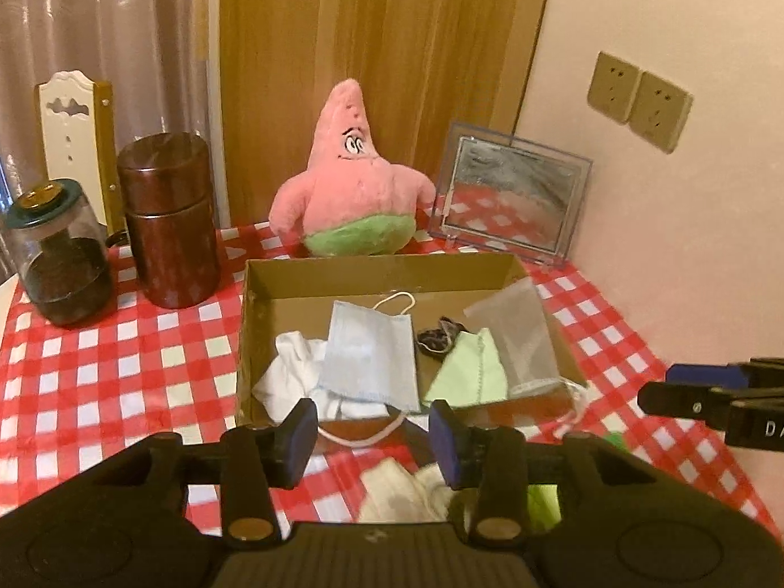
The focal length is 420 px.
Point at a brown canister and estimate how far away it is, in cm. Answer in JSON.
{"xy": [164, 170], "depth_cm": 37.7}
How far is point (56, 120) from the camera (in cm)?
79.3
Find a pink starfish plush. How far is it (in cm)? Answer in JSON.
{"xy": [352, 201], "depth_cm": 49.7}
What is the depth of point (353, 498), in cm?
35.1
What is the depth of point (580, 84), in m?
0.533
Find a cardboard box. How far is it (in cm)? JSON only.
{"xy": [287, 293], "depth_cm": 51.1}
